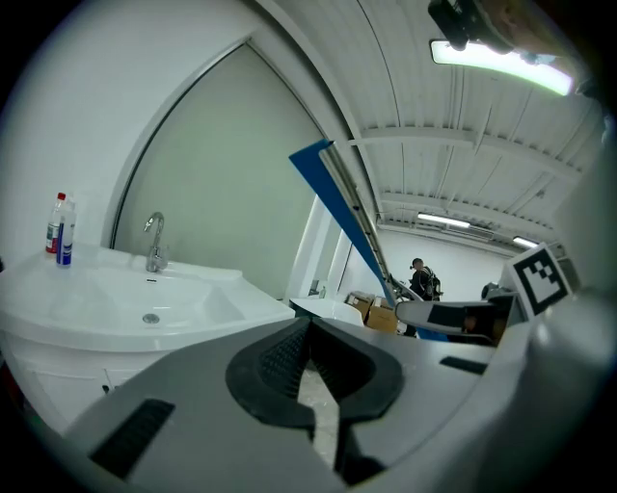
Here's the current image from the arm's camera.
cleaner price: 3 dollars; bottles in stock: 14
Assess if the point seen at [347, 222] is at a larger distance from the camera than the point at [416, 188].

No.

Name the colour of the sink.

The sink is white.

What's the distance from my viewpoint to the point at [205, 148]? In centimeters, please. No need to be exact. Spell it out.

Seventy centimetres.

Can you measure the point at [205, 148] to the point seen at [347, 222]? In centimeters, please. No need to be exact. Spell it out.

One hundred nine centimetres.

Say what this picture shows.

A fisheye view over a gripper shows a white sink with a faucet and a mirror in a bright room, with a person in the background.

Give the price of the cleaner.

3 dollars

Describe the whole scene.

A wide-angle camera looks past a grey and black gripper towards a white sink with a chrome faucet, two bottles and a large mirror on the wall. A long blue object slants across the middle, and a black-and-white square marker is on the right. Further back, a person in dark clothing stands near cardboard boxes under a white ceiling with bright lights.

